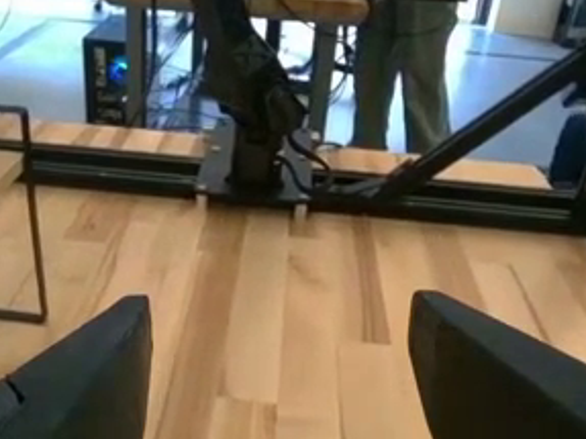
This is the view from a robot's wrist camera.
The estimated depth of the surface at x=364, y=331 from the camera is 0.56 m.
The picture puts the surface at x=229, y=13 at a depth of 0.61 m.
Between the surface at x=252, y=280 and the surface at x=546, y=190, the greater distance from the camera belongs to the surface at x=546, y=190.
The picture puts the surface at x=497, y=13 at a depth of 5.17 m.
Of the two, the surface at x=482, y=99 and the surface at x=472, y=270, the farther is the surface at x=482, y=99.
The actual distance between the surface at x=364, y=331 and the surface at x=229, y=13 is close to 0.31 m.
The estimated distance from the surface at x=252, y=280 to the surface at x=546, y=190 is 0.40 m.
